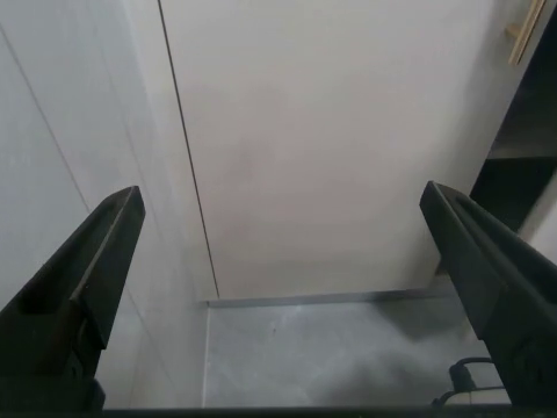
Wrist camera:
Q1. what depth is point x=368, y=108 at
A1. ~17 in

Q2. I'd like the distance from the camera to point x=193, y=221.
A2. ~21 in

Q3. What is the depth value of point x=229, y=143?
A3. ~18 in

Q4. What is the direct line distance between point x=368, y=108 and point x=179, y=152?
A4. ~9 in

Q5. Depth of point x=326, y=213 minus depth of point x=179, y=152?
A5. ~4 in

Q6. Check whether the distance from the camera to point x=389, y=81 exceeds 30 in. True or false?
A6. False

